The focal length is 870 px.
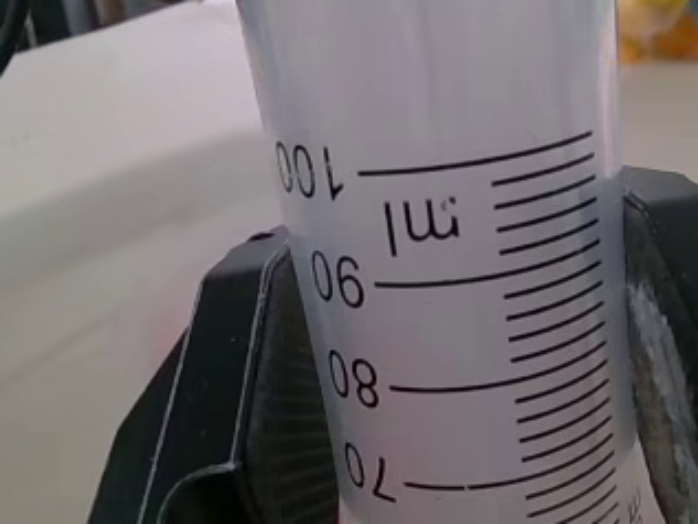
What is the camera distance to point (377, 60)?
71 millimetres

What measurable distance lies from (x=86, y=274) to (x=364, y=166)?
25.2 cm

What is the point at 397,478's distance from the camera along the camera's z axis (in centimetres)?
8.6

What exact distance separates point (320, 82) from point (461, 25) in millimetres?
13

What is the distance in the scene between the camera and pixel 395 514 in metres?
0.088

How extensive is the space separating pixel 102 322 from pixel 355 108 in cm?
22.9

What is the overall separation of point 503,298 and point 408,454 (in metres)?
0.018

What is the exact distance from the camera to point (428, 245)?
2.94 inches

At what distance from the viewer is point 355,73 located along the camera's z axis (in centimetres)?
7.2

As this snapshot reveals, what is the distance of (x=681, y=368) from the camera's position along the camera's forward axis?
0.069m

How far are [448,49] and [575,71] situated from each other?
0.012 metres

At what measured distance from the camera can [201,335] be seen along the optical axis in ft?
0.251

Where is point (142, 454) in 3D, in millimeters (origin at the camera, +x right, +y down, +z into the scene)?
(-15, 14, 66)

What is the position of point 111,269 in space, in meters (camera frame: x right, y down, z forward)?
(-0.083, 0.002, 0.308)

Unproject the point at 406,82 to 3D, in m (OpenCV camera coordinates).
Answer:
(0.005, -0.015, 0.071)

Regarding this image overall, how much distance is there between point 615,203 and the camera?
0.080 meters

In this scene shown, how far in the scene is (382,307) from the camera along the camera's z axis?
3.07 inches

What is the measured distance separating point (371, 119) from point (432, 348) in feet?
0.070
